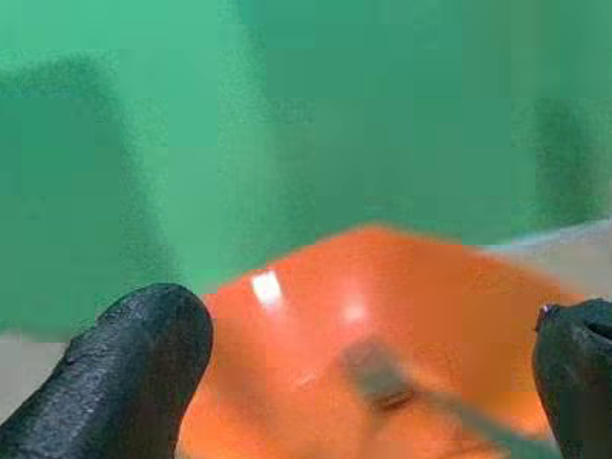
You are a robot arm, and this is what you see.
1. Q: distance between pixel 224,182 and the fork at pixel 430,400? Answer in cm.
approximately 19.0 cm
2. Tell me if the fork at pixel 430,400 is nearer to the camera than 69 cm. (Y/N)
Y
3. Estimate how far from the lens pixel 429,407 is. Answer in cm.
approximately 30.2 cm
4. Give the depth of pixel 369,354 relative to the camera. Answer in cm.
approximately 34.7 cm
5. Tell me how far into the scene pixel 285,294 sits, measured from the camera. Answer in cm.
approximately 36.2 cm
